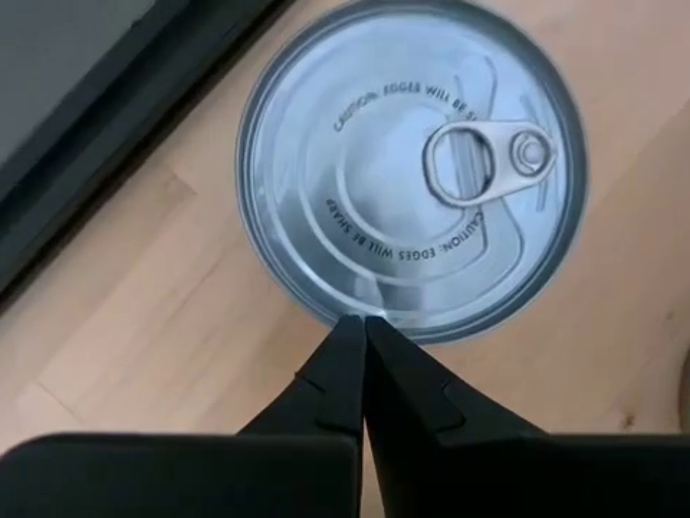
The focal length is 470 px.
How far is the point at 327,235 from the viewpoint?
115mm

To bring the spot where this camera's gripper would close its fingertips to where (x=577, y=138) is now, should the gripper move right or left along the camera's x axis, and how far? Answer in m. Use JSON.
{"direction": "right", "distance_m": 0.055}

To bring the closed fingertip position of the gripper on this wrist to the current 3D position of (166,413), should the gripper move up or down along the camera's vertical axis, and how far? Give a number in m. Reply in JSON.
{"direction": "down", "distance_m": 0.027}

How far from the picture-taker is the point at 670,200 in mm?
155

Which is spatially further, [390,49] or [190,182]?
[190,182]

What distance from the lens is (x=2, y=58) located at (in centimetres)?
13.4

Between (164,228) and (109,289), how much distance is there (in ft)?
0.082

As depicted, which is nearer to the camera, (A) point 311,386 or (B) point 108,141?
(A) point 311,386

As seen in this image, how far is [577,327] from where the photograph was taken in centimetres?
15.2

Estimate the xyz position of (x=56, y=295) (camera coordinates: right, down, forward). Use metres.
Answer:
(-0.087, 0.011, 0.135)

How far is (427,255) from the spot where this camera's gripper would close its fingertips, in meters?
0.028

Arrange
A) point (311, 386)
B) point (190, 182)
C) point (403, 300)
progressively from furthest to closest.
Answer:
point (190, 182), point (403, 300), point (311, 386)

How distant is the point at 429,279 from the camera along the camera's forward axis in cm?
11.6

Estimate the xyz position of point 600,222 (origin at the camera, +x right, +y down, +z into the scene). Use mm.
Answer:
(81, -12, 153)

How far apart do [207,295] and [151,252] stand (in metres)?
0.021

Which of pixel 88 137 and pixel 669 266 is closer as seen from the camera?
pixel 88 137

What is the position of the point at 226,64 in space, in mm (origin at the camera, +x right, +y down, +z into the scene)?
(-36, -59, 138)

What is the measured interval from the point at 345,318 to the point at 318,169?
0.037m

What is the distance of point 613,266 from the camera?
0.153 m

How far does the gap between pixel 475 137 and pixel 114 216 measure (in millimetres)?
105

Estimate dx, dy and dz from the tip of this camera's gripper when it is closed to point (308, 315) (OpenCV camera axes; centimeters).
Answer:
(-1.5, -0.3, 3.3)

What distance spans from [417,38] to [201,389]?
0.115 m

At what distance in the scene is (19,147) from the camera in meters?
0.117

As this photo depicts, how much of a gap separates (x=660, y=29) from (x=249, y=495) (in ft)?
0.610

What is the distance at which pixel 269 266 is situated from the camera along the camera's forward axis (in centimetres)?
11.4

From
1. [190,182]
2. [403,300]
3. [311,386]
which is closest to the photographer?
[311,386]

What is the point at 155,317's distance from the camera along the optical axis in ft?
0.453
